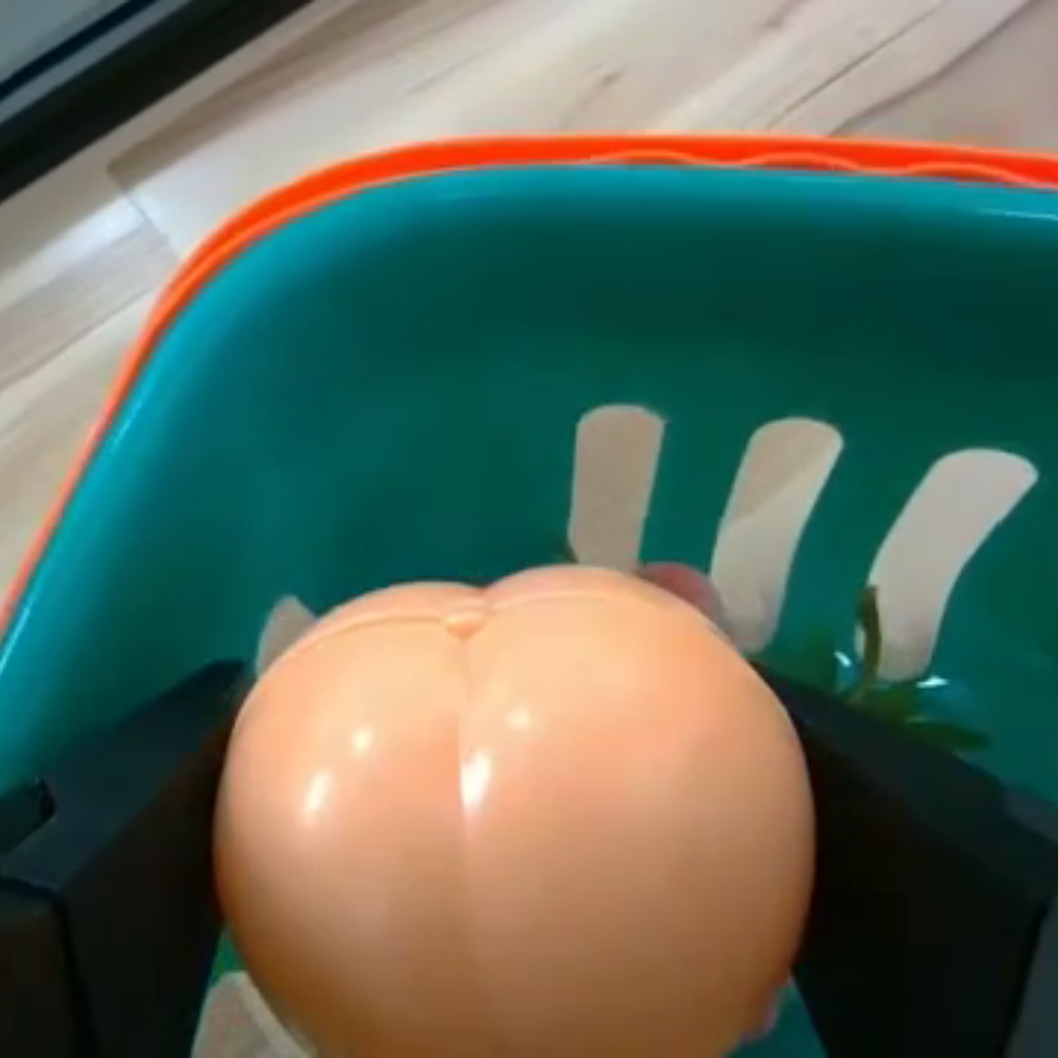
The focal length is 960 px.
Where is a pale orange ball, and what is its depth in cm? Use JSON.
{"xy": [515, 803], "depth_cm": 6.9}
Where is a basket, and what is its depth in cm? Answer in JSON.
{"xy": [1044, 318], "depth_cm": 10.6}
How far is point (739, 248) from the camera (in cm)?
10.9
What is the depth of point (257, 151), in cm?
24.6
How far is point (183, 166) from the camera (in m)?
0.247
